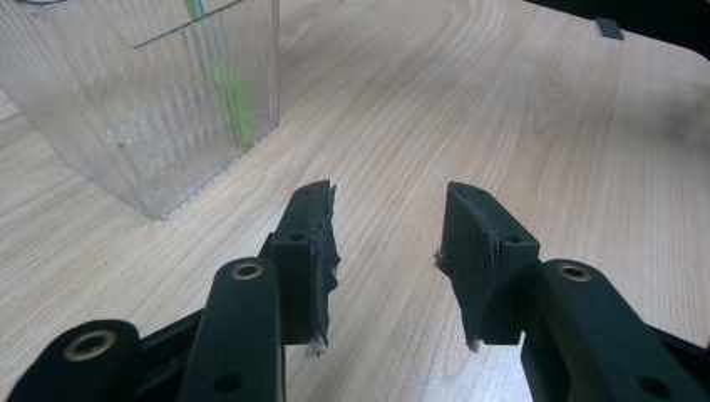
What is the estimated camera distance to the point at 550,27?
0.379m

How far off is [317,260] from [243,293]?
0.060 ft

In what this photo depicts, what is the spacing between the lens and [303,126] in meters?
0.239

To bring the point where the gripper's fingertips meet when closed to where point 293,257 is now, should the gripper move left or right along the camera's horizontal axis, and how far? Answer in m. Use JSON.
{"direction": "left", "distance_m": 0.022}

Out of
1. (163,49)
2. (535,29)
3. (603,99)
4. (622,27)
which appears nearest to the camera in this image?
(163,49)

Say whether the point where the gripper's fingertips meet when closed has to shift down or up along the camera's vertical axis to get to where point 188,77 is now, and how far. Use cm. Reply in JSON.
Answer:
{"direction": "up", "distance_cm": 6.0}

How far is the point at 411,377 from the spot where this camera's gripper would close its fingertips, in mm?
72

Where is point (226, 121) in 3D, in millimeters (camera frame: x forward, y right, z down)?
(189, -67, -42)

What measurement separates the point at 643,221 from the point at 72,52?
0.282 meters

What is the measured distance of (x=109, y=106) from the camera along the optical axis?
13.0 centimetres

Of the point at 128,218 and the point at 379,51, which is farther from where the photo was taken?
the point at 379,51

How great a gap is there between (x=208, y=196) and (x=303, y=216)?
129 mm

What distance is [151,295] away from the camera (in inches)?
6.22

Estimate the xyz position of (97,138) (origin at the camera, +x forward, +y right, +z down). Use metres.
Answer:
(0.141, -0.100, -0.025)

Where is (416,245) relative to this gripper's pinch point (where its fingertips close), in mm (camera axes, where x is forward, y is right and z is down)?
(74, 22, 15)

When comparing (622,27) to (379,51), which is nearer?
(379,51)

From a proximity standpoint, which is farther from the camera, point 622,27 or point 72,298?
point 622,27

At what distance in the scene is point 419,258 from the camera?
182 mm

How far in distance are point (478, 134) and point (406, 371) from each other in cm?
16.7

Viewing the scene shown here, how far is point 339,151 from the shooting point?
227 mm

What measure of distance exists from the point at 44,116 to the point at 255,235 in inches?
4.13

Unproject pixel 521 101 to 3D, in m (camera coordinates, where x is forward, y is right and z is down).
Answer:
(0.282, 0.130, -0.078)

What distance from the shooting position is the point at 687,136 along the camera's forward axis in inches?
10.74

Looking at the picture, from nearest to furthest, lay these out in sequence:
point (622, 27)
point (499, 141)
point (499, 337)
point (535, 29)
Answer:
point (499, 337), point (499, 141), point (535, 29), point (622, 27)

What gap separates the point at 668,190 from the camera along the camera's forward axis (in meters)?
0.231

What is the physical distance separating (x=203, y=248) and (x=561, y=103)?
0.920ft

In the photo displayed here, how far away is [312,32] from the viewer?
323 millimetres
